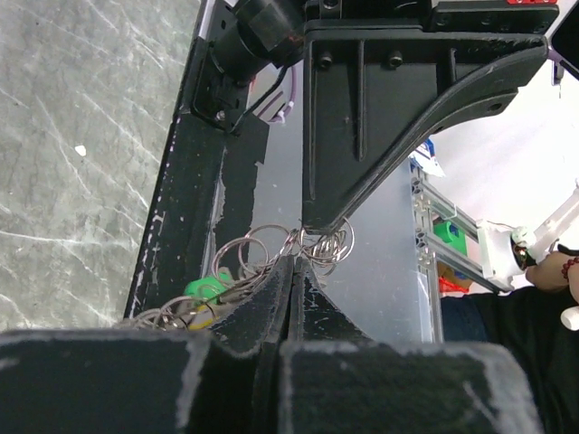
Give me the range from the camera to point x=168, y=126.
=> 43.4 cm
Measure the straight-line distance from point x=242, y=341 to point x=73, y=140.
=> 35.3 cm
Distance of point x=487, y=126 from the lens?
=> 143.5 cm
